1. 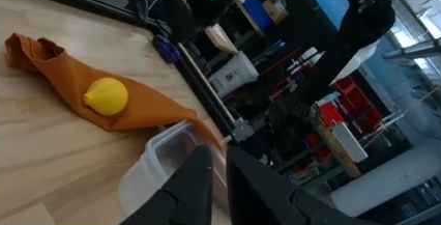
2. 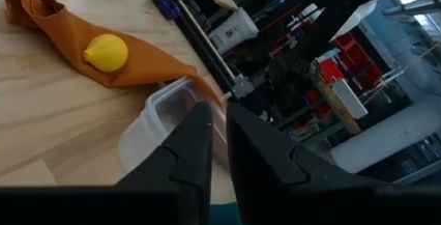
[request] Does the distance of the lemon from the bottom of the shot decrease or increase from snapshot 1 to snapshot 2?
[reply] increase
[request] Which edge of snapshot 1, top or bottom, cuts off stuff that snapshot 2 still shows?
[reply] bottom
